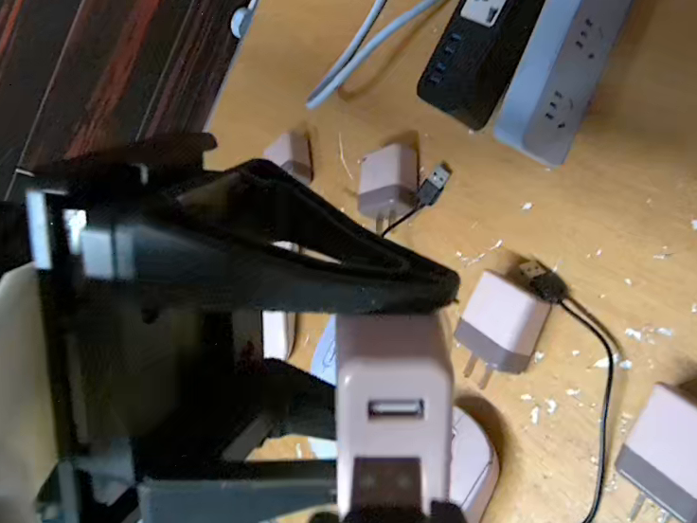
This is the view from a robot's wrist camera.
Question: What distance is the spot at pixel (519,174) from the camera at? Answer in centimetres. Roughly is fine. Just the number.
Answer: 40

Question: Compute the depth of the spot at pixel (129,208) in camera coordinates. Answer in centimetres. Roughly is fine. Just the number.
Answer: 16

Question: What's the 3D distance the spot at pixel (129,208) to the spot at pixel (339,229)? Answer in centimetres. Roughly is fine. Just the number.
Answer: 6

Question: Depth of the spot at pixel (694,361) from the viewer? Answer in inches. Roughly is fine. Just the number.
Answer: 12

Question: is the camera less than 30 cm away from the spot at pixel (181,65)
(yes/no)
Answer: No

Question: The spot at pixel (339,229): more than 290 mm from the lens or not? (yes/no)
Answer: No

